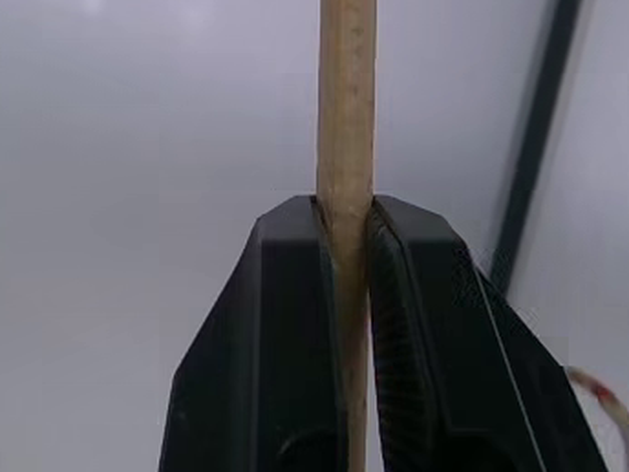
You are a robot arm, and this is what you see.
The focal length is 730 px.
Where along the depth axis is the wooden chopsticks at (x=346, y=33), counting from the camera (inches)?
Roughly 3.9 inches.
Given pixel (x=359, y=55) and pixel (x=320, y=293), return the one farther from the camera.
Pixel (x=359, y=55) is further away.
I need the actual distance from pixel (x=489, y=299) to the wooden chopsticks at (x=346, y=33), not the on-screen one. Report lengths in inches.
That's roughly 1.7 inches.
